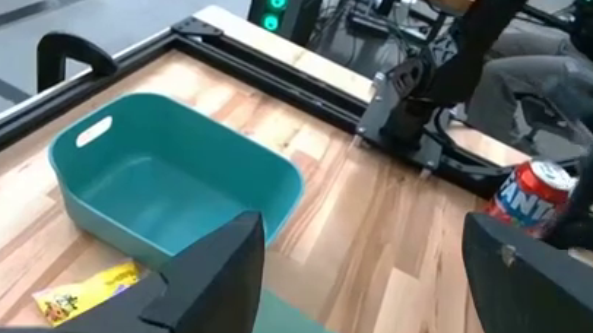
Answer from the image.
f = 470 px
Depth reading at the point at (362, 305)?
Estimated at 18.4 in.
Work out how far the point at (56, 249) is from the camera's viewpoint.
It's 16.7 in away.
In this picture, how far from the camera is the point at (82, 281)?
Around 16.0 in.
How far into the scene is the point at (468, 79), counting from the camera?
Roughly 22.9 in from the viewpoint.
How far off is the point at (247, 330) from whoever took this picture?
Its depth is about 3.7 in.
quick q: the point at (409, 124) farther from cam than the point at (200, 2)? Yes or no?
no
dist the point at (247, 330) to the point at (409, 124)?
That's roughly 23.2 in.
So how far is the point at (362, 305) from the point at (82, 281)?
About 10.1 in apart.
